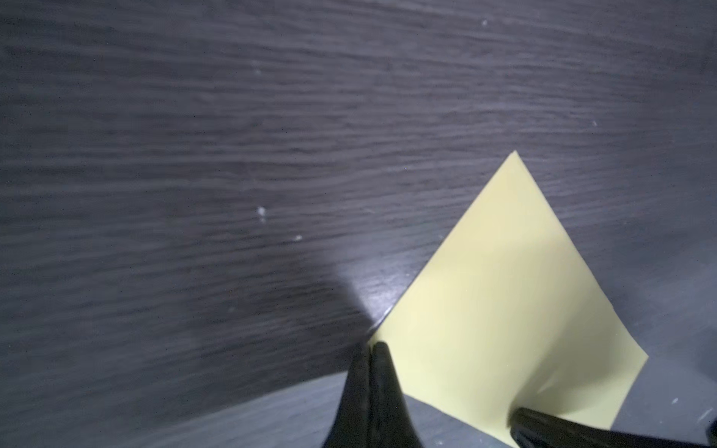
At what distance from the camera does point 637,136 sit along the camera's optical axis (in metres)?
0.115

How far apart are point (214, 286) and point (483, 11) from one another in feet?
0.370

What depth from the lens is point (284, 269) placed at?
81 mm

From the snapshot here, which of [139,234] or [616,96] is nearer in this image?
[139,234]

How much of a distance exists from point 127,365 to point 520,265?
0.472ft

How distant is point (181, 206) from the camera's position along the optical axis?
67mm

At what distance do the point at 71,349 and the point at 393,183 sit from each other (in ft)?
0.317

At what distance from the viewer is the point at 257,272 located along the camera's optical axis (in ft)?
0.257

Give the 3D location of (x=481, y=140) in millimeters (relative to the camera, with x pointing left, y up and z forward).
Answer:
(-44, 28, 89)

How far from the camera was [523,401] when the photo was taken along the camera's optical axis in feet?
0.476

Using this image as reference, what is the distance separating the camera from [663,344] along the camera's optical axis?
18.8 centimetres

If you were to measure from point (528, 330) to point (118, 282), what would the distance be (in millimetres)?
164

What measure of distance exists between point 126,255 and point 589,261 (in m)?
0.189

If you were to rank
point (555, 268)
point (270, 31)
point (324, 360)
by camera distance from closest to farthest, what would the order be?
point (270, 31)
point (324, 360)
point (555, 268)

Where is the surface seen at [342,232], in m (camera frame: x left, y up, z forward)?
(0.005, -0.002, 0.083)

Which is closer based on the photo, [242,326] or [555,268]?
[242,326]

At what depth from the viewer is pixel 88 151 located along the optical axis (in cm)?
5.9

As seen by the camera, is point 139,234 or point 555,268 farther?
point 555,268

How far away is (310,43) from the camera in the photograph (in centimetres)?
6.5

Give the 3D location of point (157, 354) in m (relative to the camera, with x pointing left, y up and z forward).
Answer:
(0.058, -0.035, 0.076)

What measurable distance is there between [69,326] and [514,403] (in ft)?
0.622

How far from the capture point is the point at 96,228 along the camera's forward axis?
63mm

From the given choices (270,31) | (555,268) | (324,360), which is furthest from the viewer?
(555,268)
